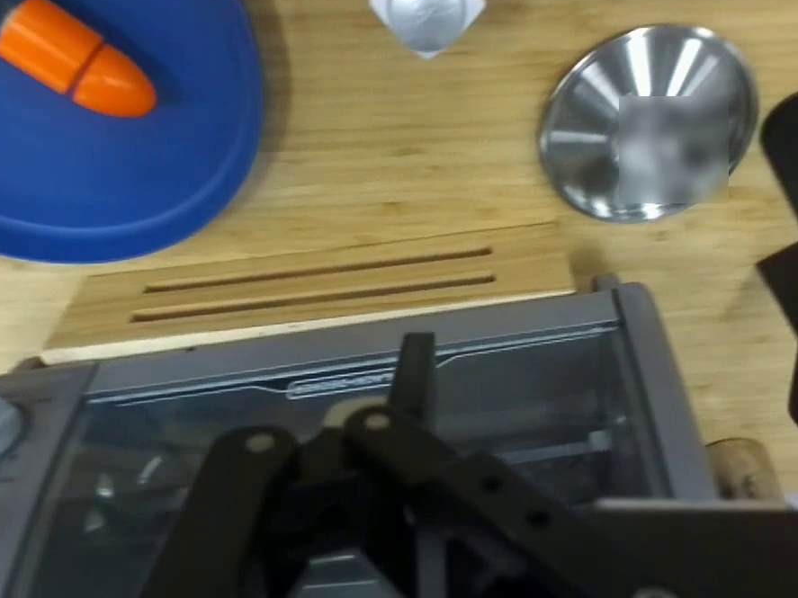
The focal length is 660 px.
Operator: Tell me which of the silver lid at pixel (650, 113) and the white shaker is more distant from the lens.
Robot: silver lid
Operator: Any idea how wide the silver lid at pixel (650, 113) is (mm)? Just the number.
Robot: 121
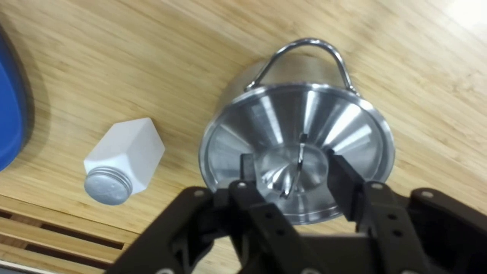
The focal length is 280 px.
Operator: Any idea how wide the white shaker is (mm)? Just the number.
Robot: 49
